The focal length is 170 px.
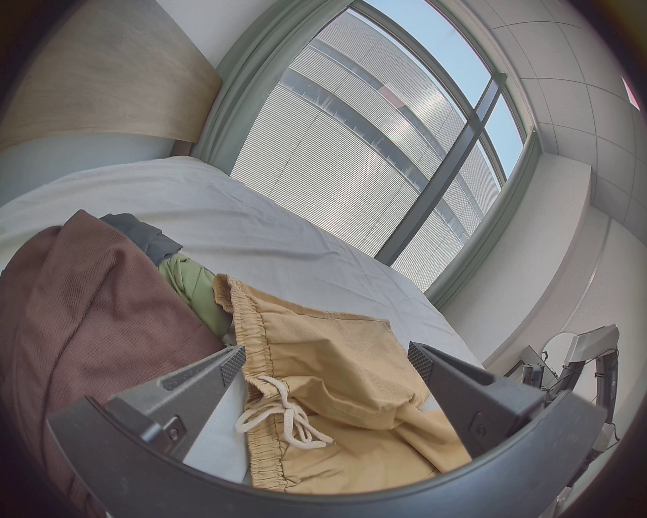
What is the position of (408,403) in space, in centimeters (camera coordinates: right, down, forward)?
(12.2, 20.5, 18.8)

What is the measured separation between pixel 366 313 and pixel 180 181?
730mm

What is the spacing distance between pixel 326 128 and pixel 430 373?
50.12 inches

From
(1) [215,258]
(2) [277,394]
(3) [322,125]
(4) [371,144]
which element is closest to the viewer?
(2) [277,394]

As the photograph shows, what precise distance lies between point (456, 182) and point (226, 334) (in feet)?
6.189

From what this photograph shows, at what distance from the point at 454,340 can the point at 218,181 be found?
1.462m

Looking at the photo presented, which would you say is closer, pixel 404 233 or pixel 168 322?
pixel 168 322

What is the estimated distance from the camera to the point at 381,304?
0.611 meters

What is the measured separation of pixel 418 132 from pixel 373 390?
162.3cm

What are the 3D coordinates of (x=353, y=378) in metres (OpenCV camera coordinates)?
(0.032, 0.124, 0.159)

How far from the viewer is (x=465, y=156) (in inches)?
42.73

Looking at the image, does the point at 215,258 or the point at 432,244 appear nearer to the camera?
the point at 215,258

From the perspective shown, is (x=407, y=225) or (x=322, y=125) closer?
(x=322, y=125)

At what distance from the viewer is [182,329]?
0.142 meters

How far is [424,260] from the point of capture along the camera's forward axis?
5.161 feet

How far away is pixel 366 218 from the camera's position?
1.347 meters

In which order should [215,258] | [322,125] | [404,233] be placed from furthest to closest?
[404,233]
[322,125]
[215,258]

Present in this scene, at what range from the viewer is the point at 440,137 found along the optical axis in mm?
1120

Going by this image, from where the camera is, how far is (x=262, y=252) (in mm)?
423

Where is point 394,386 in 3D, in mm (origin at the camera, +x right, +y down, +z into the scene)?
(92, 163, 183)

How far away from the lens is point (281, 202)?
113.0 cm

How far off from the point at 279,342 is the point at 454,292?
2.087m

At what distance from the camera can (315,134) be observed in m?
0.971
